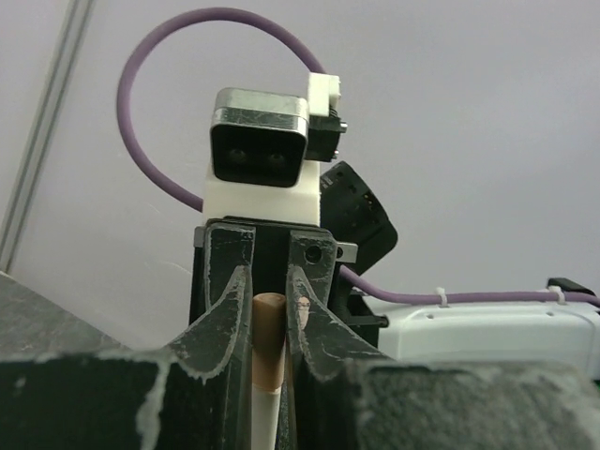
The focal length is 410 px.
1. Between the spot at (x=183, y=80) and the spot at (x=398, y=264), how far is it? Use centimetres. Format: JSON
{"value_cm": 47.2}
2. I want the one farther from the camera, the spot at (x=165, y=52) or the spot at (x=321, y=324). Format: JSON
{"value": "spot at (x=165, y=52)"}
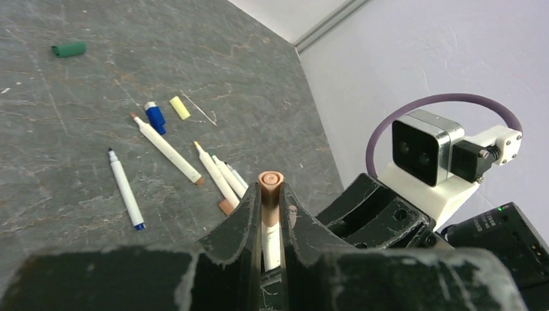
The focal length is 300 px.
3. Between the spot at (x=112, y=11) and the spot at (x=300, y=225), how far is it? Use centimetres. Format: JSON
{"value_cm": 41.1}
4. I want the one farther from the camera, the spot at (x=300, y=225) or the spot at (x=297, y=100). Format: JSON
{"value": "spot at (x=297, y=100)"}
